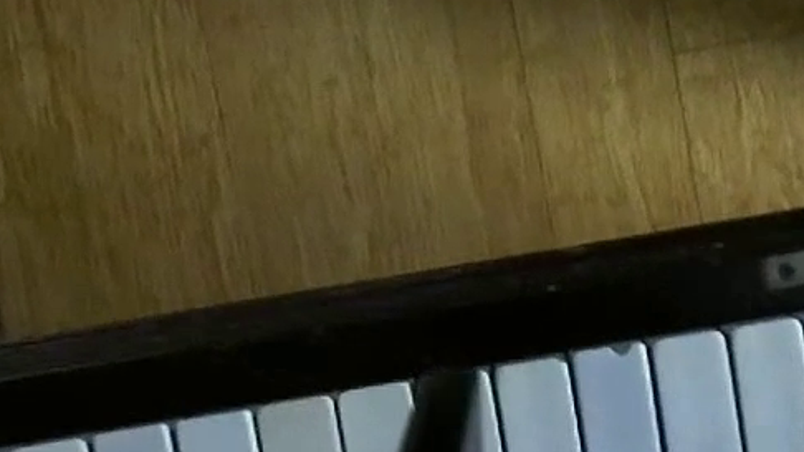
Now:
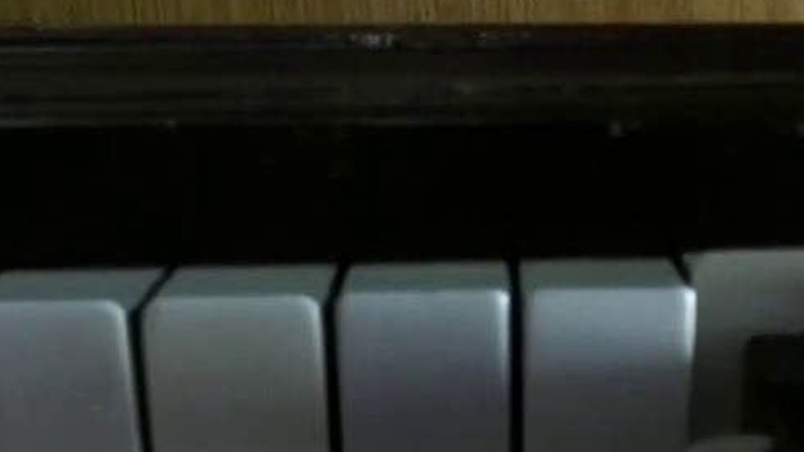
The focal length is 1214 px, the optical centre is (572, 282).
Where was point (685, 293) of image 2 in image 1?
[246, 414]
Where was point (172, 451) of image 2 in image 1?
out of view
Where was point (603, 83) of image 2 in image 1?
[223, 329]
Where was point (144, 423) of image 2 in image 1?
out of view
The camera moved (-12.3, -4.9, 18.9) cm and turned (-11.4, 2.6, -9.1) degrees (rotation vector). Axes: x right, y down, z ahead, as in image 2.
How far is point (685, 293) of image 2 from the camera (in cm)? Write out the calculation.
Match in image 1: (246, 414)
Lens distortion: small
Without the rotation = (246, 414) rotated by (11.4, -2.6, 9.1) degrees = (188, 114)
Parallax in x = 188 - 685 = -497 px
Pixels from centre = 188 - 572 = -384 px
Depth = (focal length * move right - pixels from centre * move ahead) / parallax = (1214 * (-12.3) - (-384) * 18.9) / (-497) = (-14932.2 - (-7257.6)) / (-497) = -7674.6 / (-497) = 15.4 cm
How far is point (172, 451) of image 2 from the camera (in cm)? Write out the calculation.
Match in image 1: out of view, so can't triangulate
Depth by eye: about 15.4 cm
